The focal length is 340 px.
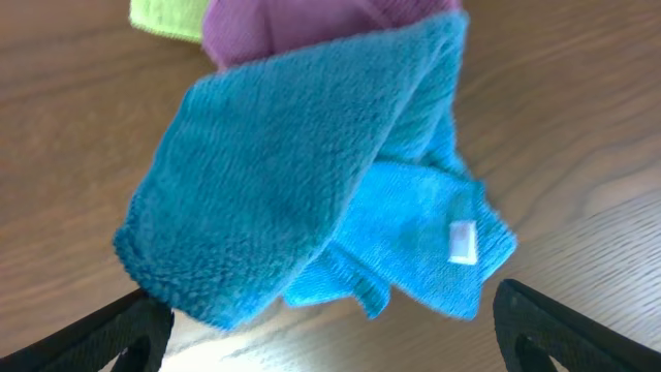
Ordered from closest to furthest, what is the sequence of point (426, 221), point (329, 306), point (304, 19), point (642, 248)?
point (304, 19), point (426, 221), point (329, 306), point (642, 248)

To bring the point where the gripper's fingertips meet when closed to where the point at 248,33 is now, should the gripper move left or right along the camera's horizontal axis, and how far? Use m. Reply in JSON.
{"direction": "left", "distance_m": 0.041}

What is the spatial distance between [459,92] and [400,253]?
11.7 centimetres

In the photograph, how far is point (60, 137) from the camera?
20.1cm

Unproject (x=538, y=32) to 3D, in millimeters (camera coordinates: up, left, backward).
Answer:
(105, -146, -230)

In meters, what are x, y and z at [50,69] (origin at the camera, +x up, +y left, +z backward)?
(0.069, 0.166, -0.199)

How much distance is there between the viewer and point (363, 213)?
18.3 cm

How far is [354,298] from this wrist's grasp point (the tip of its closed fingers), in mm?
135

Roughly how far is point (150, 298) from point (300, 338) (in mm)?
155

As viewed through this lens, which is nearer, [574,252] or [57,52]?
[57,52]

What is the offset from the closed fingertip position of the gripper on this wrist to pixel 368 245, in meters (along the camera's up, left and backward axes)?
(0.001, -0.023, -0.092)

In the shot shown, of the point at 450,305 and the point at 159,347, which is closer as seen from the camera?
the point at 159,347

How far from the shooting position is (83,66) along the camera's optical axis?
0.659 feet

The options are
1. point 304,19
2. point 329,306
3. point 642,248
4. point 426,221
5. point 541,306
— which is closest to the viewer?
point 541,306

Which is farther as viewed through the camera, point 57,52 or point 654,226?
point 654,226

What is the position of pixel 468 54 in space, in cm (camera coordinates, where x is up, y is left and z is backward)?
(8.8, -9.5, -22.5)

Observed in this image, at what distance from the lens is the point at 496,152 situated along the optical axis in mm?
229

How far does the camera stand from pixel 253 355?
21.6cm

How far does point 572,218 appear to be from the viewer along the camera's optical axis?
236 millimetres

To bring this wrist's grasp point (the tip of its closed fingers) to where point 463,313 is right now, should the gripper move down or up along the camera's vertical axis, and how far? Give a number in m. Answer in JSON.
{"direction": "down", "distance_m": 0.043}

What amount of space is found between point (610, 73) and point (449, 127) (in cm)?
13.8

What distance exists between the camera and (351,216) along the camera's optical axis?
7.18 inches

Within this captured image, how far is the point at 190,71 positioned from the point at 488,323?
26.0 centimetres

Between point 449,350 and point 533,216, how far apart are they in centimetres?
11.0

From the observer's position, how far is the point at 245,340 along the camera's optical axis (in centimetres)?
21.5

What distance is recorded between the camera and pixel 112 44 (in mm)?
202

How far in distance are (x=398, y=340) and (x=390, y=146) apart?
0.444 ft
